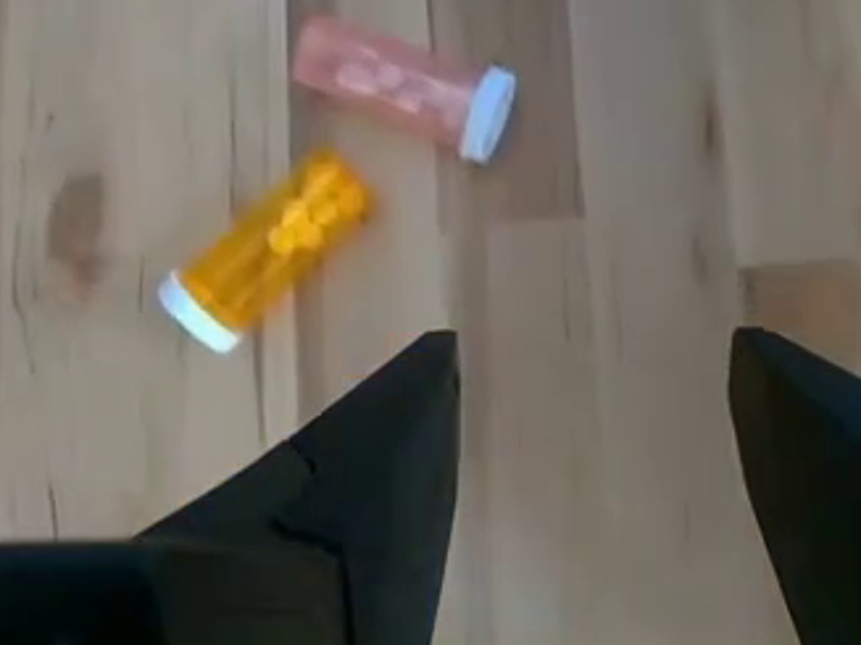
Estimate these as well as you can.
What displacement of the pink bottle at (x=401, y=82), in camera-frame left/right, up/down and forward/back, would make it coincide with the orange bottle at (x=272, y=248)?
34 mm to the left, 49 mm down and 14 mm back.
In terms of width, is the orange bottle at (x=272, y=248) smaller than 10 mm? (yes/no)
No.
